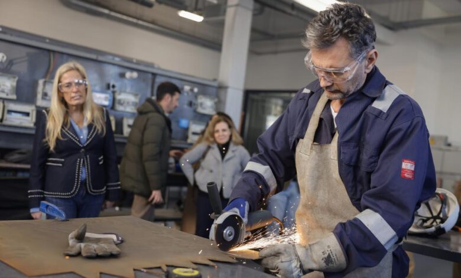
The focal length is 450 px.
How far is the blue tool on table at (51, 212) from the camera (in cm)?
212.9
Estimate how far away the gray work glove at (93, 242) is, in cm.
155.5
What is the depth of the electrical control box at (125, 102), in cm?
598.4
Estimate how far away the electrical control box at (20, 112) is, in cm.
488.3
